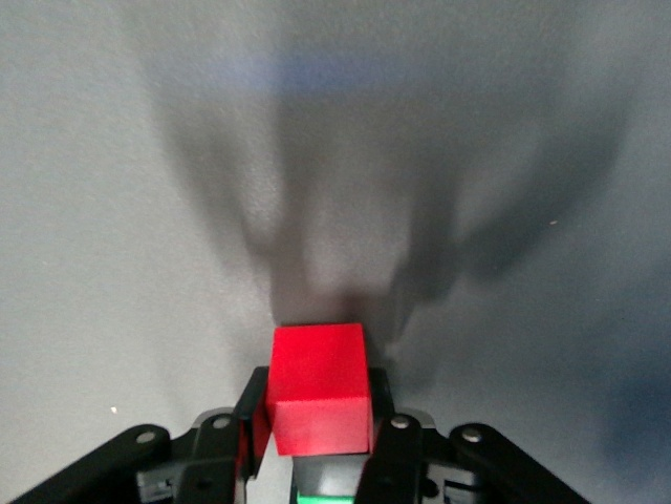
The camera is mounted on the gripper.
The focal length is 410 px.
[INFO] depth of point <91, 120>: 115 millimetres
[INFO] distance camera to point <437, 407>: 187 millimetres
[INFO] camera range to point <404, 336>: 162 millimetres
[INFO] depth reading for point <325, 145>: 120 millimetres
